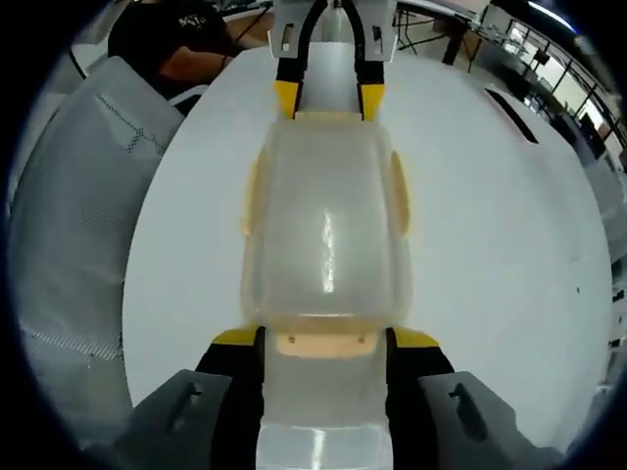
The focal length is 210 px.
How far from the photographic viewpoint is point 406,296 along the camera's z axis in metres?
0.13

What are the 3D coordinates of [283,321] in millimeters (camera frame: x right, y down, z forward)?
(-24, 53, 123)

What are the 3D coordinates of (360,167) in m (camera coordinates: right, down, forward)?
(0.031, -0.057, 0.160)

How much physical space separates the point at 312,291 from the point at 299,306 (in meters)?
0.01

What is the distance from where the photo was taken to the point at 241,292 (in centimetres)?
13.1

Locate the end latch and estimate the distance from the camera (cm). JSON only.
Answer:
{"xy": [351, 343], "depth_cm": 11.9}

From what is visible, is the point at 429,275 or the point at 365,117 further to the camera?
the point at 365,117

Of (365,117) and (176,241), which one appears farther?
(365,117)

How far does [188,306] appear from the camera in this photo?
127 millimetres

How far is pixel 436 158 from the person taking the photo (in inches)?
6.69

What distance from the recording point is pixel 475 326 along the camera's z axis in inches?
4.70

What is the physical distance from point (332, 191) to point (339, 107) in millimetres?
115

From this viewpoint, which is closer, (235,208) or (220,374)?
(220,374)

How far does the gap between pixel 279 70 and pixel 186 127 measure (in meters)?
0.15

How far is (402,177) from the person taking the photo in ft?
0.52

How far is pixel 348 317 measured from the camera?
0.405ft

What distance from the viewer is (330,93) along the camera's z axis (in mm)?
203

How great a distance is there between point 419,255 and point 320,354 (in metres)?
0.10
